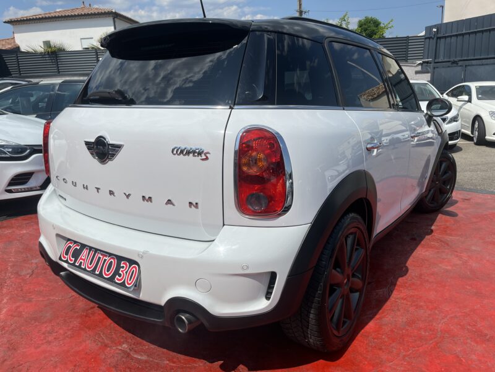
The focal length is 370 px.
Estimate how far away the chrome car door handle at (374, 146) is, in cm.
190.0
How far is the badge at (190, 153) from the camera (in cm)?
133.7
